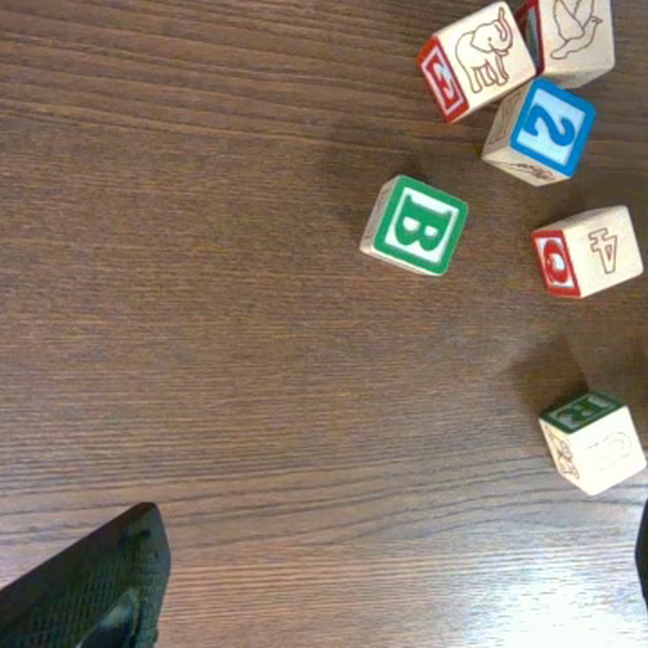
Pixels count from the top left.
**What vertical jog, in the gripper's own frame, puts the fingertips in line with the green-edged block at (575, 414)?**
Move 7.8 centimeters down.

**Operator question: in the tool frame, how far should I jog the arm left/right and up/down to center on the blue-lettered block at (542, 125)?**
It's 5.3 centimeters right and 4.3 centimeters up.

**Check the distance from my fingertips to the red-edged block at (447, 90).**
18.4 centimeters away.

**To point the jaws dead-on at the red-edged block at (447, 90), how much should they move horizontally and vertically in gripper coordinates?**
Go 1.6 centimeters right and 5.4 centimeters up.

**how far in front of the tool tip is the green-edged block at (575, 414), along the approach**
About 14.5 centimeters.

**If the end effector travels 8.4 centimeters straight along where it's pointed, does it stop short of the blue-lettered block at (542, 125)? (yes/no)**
Yes

